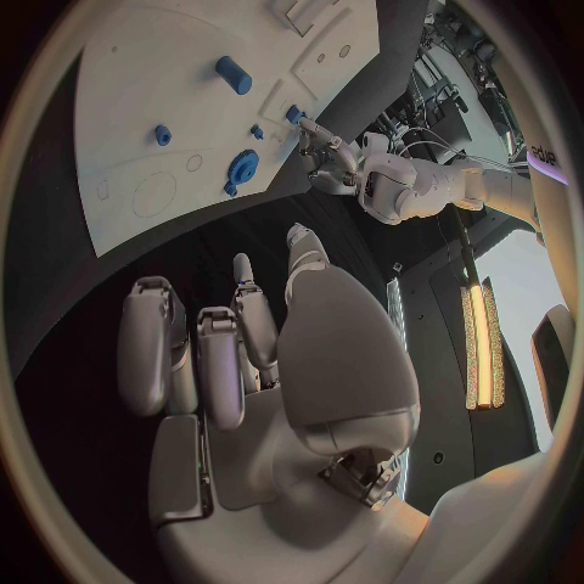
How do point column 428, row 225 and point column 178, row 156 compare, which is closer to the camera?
Point column 178, row 156.
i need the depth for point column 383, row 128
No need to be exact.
1.1 m.
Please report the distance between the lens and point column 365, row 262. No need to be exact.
2.1 m.
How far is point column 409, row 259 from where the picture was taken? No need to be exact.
2.0 m.
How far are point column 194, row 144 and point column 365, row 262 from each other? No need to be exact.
2.3 m.
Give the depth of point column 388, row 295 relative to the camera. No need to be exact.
2.1 m.
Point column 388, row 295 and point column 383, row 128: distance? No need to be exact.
1.8 m.
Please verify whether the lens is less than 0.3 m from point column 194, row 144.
Yes.
